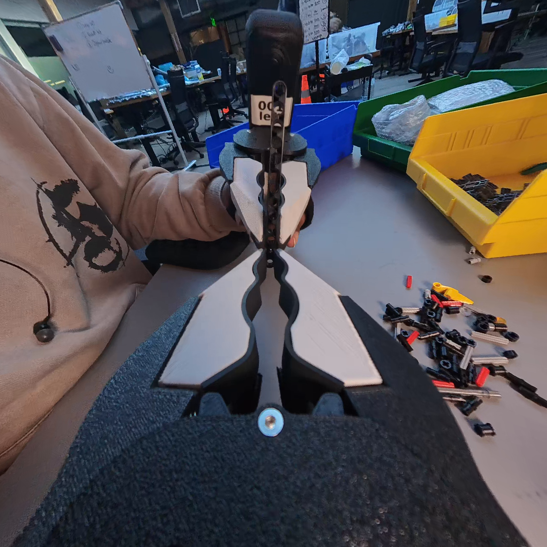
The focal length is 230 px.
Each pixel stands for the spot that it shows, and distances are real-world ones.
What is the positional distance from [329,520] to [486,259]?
1.041 ft

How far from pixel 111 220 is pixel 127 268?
0.08 metres

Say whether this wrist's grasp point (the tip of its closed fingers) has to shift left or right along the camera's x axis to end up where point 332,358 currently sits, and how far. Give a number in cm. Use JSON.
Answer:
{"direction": "right", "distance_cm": 1.8}

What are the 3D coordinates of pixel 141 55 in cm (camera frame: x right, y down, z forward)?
(-126.8, -209.5, 220.4)

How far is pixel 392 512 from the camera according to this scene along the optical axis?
0.04 meters

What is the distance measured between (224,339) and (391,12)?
24.590 ft

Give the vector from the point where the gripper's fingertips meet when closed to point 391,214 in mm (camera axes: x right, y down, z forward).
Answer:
(179, -75, 196)

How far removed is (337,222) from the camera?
0.36 m

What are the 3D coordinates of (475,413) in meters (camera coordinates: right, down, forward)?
(0.140, 0.097, 0.159)

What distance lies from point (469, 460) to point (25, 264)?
325mm

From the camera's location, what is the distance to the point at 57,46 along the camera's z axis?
2.21 m

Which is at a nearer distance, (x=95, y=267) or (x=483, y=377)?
(x=483, y=377)

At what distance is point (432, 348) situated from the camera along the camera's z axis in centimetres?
19.2

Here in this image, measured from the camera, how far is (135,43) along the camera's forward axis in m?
2.15

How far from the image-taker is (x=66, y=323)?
23.7 centimetres

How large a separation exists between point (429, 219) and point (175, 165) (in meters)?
3.67

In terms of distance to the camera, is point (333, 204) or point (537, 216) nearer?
point (537, 216)

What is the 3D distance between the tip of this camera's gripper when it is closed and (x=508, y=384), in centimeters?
19.7

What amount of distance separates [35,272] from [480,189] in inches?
19.86

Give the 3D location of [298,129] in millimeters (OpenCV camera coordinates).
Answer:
(69, -398, 636)

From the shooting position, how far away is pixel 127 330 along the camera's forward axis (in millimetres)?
275

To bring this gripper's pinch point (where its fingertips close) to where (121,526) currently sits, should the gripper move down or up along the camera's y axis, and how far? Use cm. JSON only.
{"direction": "down", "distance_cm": 5.6}

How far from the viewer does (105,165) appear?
1.048 ft

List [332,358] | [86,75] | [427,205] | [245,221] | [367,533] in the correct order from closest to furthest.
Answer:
[367,533], [332,358], [245,221], [427,205], [86,75]

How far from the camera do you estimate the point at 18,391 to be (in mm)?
194

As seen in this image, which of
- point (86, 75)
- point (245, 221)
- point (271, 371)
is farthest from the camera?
point (86, 75)

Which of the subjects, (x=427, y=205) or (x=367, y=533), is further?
(x=427, y=205)
